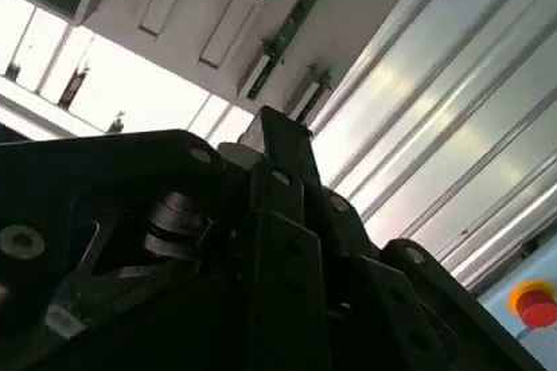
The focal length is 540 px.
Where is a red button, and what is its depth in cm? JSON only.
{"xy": [540, 309], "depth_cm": 39.9}
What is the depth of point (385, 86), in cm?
36.5
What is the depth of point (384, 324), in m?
0.088
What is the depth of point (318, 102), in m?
0.340
